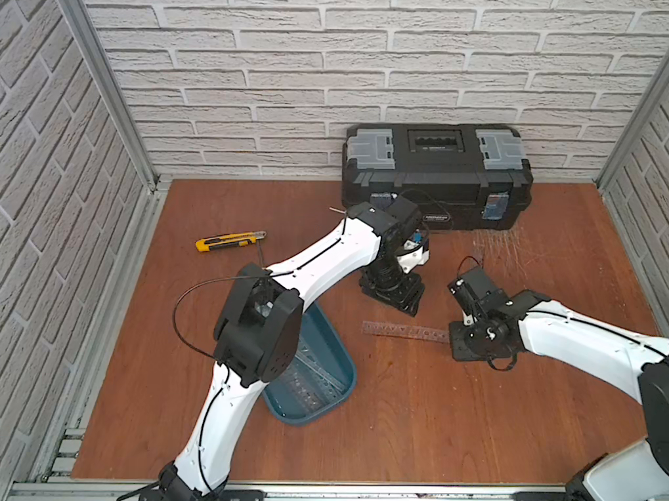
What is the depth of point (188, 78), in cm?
104.6
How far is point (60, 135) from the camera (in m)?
0.886
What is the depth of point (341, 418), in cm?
85.9
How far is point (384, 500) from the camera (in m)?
0.789
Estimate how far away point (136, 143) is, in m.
1.152
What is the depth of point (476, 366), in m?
0.918
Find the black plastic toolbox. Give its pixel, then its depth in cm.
(429, 176), 99.5 cm
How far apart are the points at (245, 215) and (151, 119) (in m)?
0.315
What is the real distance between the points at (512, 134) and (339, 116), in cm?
40.1
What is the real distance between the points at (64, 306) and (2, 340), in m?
0.163
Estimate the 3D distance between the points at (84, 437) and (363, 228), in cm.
63.6
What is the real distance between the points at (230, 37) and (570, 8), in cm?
67.4
